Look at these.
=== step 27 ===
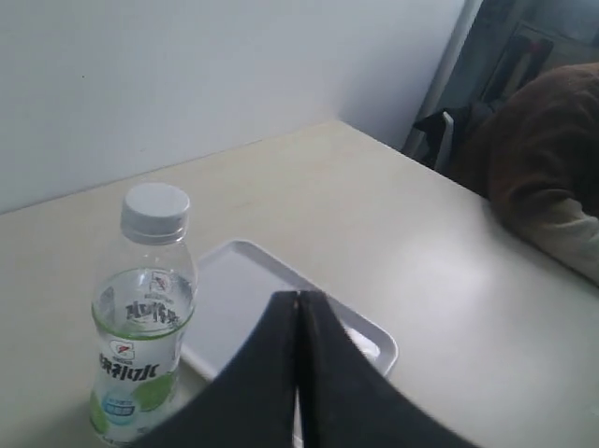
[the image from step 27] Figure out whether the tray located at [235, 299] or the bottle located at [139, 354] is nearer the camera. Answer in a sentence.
The bottle located at [139, 354] and the tray located at [235, 299] differ in depth, and the closer of them is the bottle.
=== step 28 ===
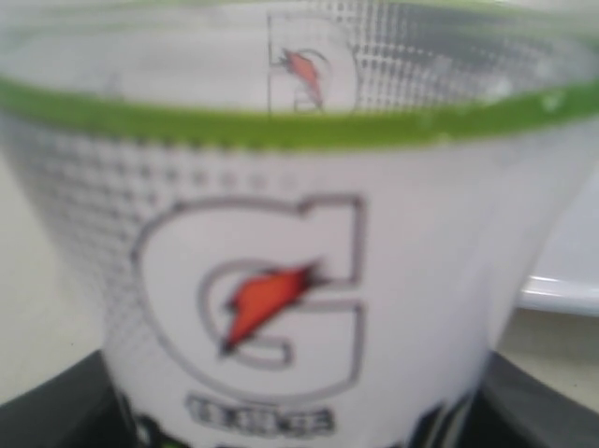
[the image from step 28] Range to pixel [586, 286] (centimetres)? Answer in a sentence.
From the lens, pixel [586, 286] is about 17.8 cm away.
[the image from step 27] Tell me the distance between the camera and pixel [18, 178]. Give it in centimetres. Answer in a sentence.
As far as I can tell, pixel [18, 178] is 56.0 cm from the camera.
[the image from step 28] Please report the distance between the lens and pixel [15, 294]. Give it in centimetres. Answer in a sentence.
From the lens, pixel [15, 294] is about 21.1 cm away.
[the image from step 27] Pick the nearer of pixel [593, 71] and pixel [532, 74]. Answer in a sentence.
Of pixel [593, 71] and pixel [532, 74], the one in front from the camera's view is pixel [593, 71].
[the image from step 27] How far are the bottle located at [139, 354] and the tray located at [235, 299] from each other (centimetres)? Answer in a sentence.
The straight-line distance between the bottle located at [139, 354] and the tray located at [235, 299] is 22.6 cm.
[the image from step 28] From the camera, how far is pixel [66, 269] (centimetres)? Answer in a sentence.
From where the picture was taken, pixel [66, 269] is about 21.7 cm away.
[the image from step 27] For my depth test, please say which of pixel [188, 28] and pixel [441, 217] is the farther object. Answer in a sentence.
Depth comparison of pixel [188, 28] and pixel [441, 217]: the farther is pixel [441, 217].
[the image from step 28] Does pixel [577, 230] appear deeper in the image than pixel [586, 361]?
yep
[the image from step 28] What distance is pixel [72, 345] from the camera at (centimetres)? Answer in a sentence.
From the lens, pixel [72, 345] is about 19.0 cm away.
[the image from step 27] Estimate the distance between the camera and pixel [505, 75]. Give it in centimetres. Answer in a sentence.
Looking through the camera, pixel [505, 75] is about 202.3 cm away.
